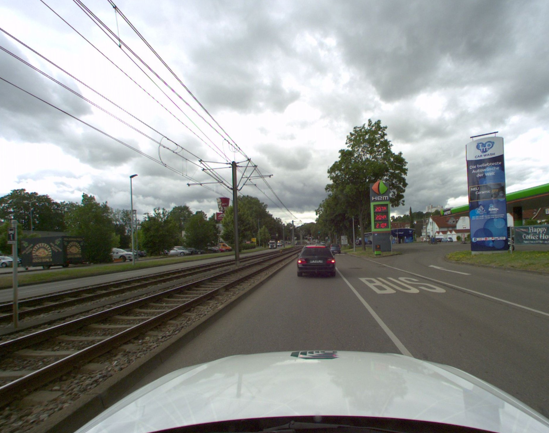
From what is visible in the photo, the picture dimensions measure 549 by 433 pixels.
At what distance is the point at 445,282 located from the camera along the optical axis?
945cm

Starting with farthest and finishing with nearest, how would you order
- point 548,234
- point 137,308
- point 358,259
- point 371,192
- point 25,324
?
point 371,192 → point 358,259 → point 548,234 → point 137,308 → point 25,324

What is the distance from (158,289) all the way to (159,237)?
125 ft

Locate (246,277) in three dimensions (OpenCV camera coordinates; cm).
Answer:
(-111, 258, 1209)

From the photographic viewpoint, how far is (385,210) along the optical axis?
30.0 m

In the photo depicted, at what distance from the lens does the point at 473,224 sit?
17.2m

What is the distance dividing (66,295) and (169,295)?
373cm

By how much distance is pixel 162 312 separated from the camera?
263 inches

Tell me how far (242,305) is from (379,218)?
26189mm

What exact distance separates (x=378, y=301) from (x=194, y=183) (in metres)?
16.8

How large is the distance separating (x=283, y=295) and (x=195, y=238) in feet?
178

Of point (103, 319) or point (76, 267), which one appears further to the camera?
point (76, 267)

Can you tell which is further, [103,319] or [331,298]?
[331,298]

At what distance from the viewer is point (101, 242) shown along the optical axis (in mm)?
32624

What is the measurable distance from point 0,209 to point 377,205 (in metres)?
106

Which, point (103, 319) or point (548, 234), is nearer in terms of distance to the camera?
point (103, 319)

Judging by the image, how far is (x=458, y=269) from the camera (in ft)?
43.0

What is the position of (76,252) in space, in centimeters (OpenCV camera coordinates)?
(-1739, 332, 2779)

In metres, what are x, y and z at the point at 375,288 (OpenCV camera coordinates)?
(3.34, 2.33, 8.89)

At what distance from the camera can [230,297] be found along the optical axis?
302 inches

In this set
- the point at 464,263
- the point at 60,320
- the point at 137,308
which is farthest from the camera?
the point at 464,263

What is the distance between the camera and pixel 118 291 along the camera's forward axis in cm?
995

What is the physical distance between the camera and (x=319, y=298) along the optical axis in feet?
25.0
